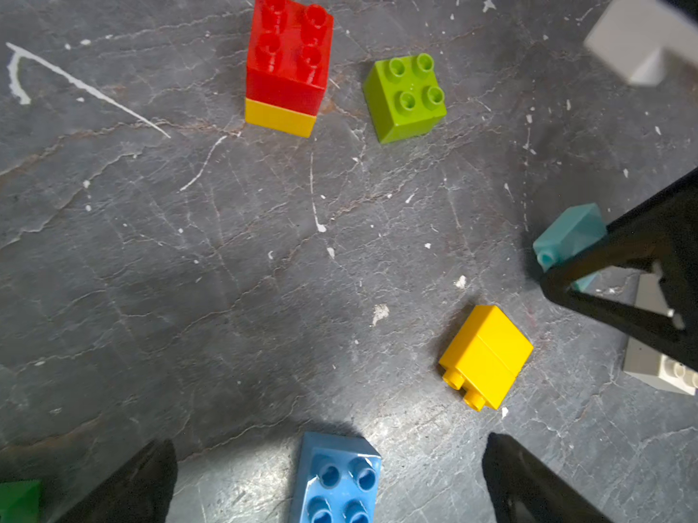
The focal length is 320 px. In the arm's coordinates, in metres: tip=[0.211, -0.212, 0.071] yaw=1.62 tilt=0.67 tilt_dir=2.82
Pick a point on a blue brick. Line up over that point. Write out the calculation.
Blue brick: at (334, 505)
Spot straight below the gripper: (297, 412)
Error right in the picture ≈ 0.013 m
Error up in the picture ≈ -0.031 m
Picture right, in the arm's axes = (cos(yaw), sin(yaw)) = (cos(1.62), sin(1.62)) = (-0.049, 0.999)
Picture up, in the arm's axes = (-sin(yaw), cos(yaw)) = (-0.999, -0.049)
Move = error right × picture right + error up × picture up = 0.013 × (-0.049, 0.999) + (-0.031) × (-0.999, -0.049) = (0.030, 0.015) m
Target = tip + move = (0.211, -0.212) + (0.030, 0.015) = (0.241, -0.197) m
Distance to move = √(0.030² + 0.015²) = 0.034 m
Already lined up (within 0.02 m)? 0.034 ≥ 0.02, so no
